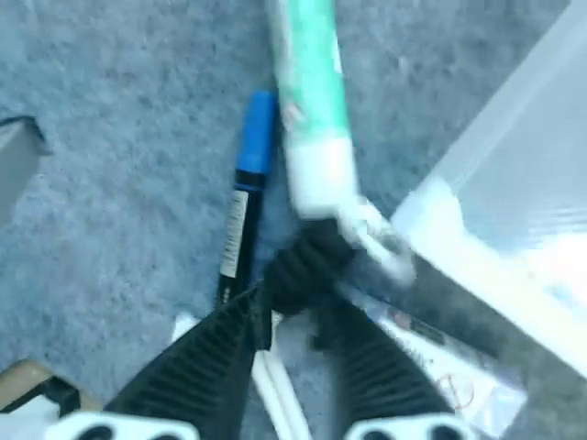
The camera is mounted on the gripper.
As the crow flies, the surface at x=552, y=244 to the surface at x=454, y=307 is 0.033 m.
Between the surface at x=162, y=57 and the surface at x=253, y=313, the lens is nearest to the surface at x=253, y=313.
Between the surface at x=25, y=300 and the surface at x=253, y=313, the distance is 0.106 m.
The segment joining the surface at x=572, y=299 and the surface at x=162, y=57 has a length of 0.148 m.
